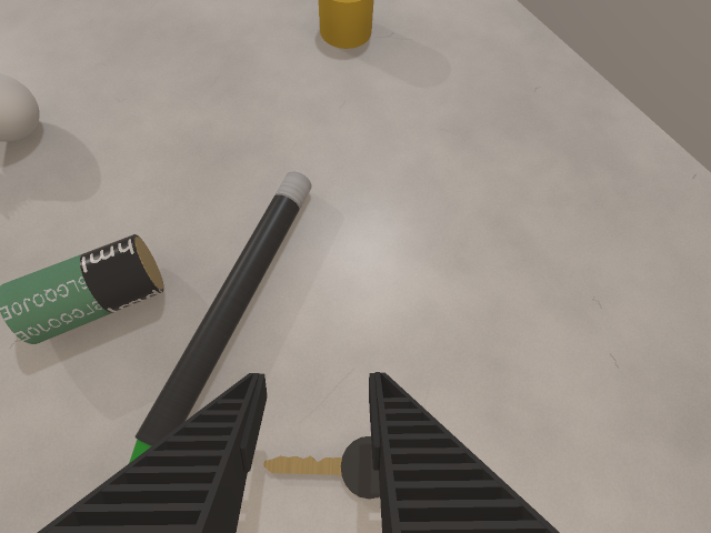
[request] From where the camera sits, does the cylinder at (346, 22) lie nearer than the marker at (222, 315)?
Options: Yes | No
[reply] No
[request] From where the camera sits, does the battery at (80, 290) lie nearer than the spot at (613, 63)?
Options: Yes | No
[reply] Yes
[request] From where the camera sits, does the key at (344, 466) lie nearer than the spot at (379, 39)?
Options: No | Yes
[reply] Yes
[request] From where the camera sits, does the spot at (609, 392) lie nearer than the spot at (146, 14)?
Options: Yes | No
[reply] Yes
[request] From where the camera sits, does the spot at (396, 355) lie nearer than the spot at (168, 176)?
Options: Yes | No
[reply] Yes
